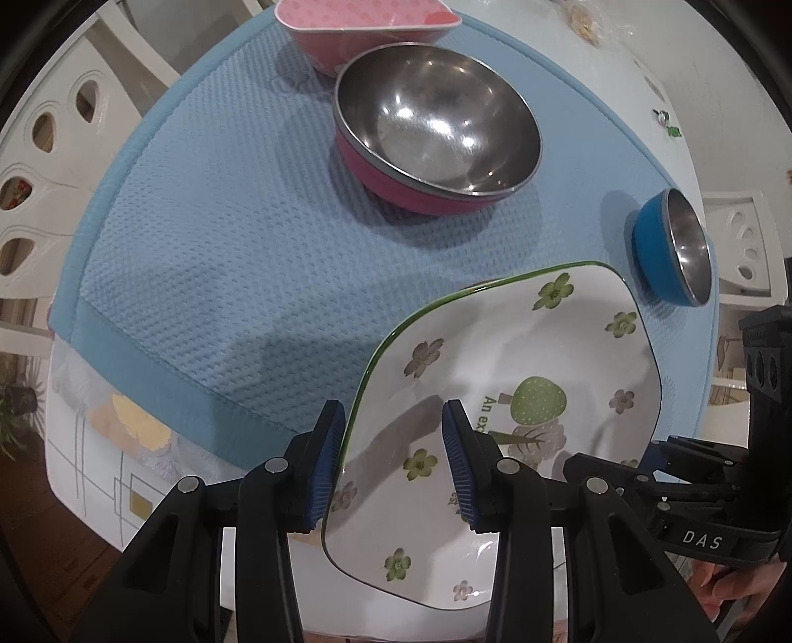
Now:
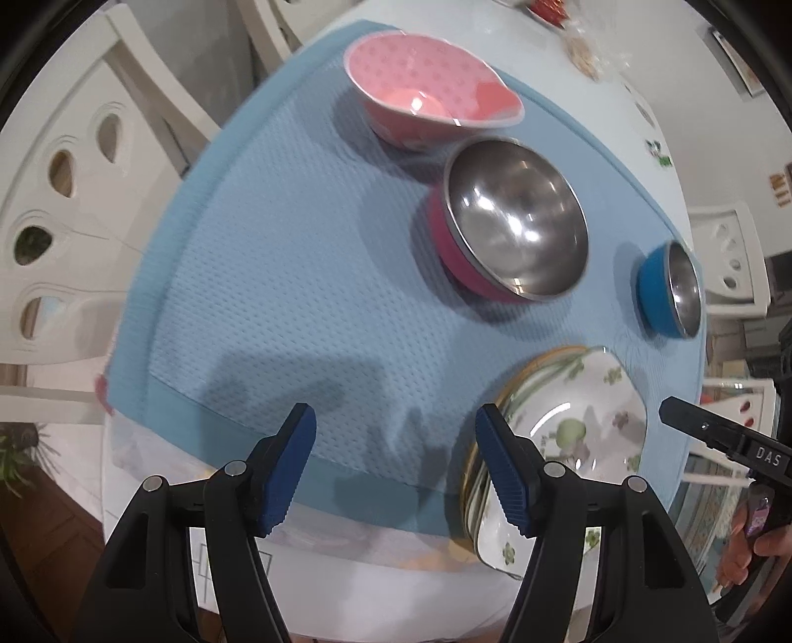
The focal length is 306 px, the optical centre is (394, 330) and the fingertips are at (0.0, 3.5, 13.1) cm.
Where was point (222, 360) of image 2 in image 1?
[134, 280]
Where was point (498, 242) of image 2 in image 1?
[427, 150]
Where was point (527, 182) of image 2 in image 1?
[460, 85]
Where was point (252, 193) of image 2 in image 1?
[184, 129]
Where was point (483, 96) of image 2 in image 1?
[427, 20]
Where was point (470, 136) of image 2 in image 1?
[386, 43]
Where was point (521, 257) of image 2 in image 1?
[455, 164]
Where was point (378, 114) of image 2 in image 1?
[302, 42]
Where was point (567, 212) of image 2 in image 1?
[509, 113]
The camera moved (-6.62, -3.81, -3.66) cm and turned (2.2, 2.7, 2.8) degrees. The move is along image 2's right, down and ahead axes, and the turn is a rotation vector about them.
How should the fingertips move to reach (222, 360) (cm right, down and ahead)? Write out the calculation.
Match in image 1: (134, 280)
Lens distortion: too large to triangulate
Depth ≈ 17.0 cm
Right of the camera ≈ -10.8 cm
Down from the camera ≈ 1.9 cm
From the fingertips = (right, down, depth) - fingertips = (-10.8, 1.9, 17.0) - (0.0, 3.5, 13.1) = (-10.8, -1.6, 3.9) cm
Between the fingers? no
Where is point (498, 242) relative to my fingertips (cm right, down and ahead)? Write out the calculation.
Match in image 1: (427, 150)
Lens distortion: noticeable, but triangulation still works here
Without the rotation = (427, 150) rotated by (-2.2, -2.7, -2.8) degrees = (404, 165)
Shift in x = 404 - 498 = -94 px
Pixels from centre = 404 - 394 = 10 px
Depth = (focal length × move right - pixels from centre × move ahead) / shift = (306 × (-6.62) - 10 × (-3.66)) / (-94) = (-2025.72 - (-36.6)) / (-94) = -1989.12 / (-94) = 21.2 cm
Right of the camera ≈ 7.8 cm
Down from the camera ≈ -6.6 cm
From the fingertips = (right, down, depth) - fingertips = (7.8, -6.6, 21.2) - (0.0, 3.5, 13.1) = (7.8, -10.1, 8.1) cm
Between the fingers? no
